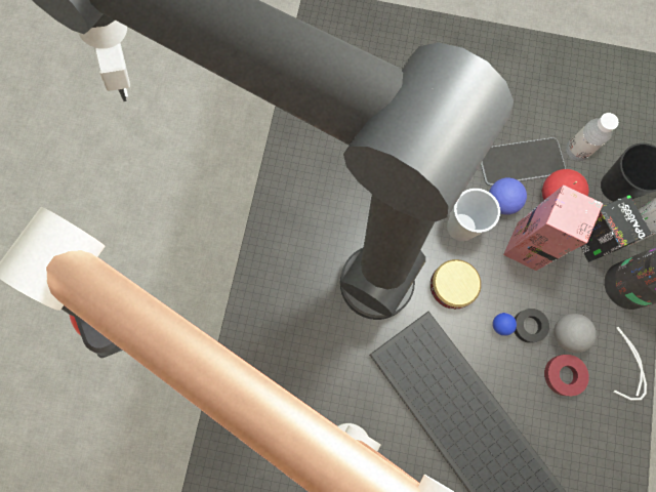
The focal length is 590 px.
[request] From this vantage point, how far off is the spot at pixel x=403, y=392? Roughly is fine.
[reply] 1002mm.
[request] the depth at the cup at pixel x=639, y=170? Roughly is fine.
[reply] 1097mm.
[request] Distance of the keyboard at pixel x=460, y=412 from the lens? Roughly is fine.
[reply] 995mm.
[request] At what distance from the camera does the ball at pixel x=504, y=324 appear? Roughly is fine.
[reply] 1012mm.
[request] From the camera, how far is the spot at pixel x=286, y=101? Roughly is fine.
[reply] 507mm.
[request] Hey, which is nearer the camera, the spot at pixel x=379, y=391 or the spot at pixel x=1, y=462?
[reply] The spot at pixel x=379, y=391.
